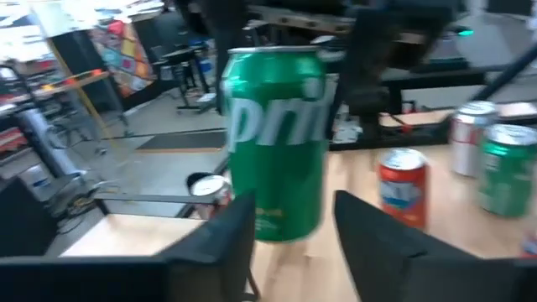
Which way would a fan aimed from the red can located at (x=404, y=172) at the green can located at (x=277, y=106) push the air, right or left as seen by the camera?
left
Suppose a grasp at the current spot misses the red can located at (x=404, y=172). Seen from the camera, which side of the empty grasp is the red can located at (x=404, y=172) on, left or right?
right
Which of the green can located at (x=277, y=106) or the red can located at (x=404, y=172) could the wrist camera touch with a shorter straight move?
the green can
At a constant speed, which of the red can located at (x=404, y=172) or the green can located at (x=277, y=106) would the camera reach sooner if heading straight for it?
the green can
